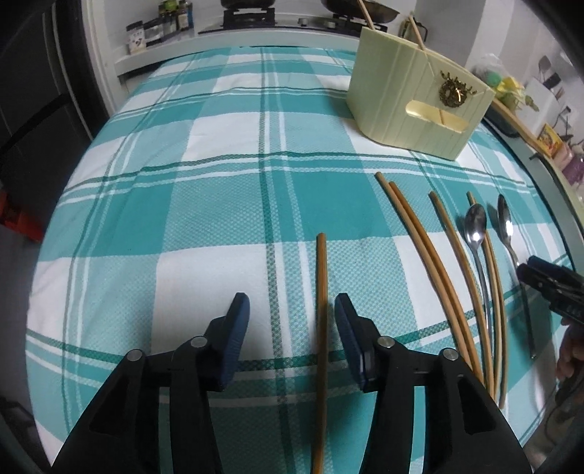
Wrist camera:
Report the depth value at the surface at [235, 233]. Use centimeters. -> 15
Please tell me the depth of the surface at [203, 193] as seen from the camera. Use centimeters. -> 17
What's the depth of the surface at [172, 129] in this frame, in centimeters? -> 22
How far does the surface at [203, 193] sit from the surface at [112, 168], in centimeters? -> 13
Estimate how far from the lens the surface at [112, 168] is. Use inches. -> 7
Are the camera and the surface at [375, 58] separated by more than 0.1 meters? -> Yes
